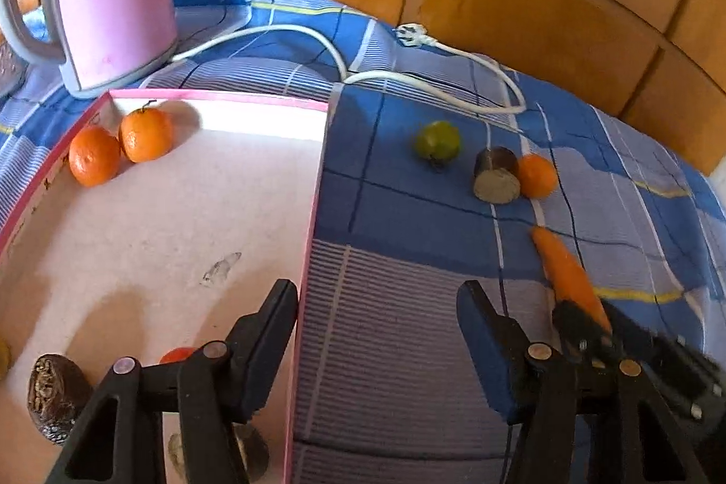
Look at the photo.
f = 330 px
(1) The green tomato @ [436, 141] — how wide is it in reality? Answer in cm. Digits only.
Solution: 3.3
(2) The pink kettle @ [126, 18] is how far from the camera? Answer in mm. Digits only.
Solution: 196
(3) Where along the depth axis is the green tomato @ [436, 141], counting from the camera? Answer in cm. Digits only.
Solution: 22.7
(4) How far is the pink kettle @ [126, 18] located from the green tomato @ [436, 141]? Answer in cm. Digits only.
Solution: 29.6
